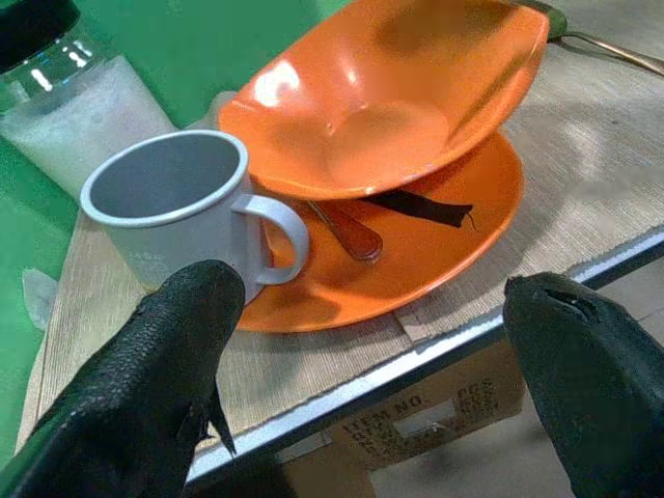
Question: When you look at this picture and think about how far things are from the camera, which would you say is nearer, the spot at pixel (435, 90) or the spot at pixel (287, 227)?
Answer: the spot at pixel (287, 227)

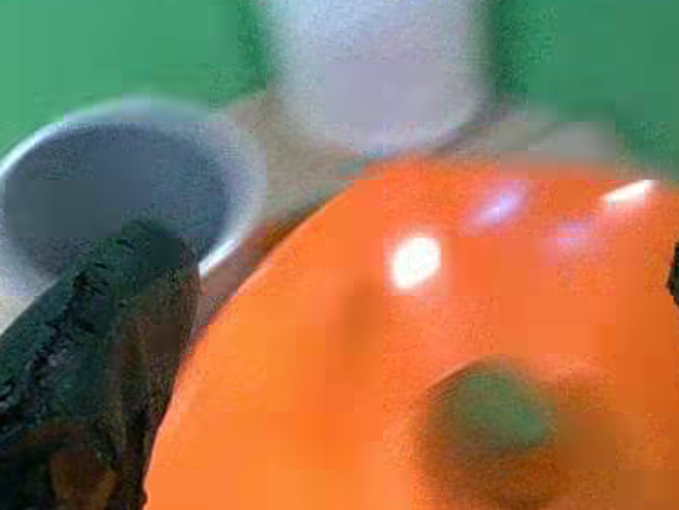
Question: When you look at this picture and think about how far things are from the camera, which would you say is nearer, the spot at pixel (316, 55) or the bowl at (527, 501)?
Answer: the bowl at (527, 501)

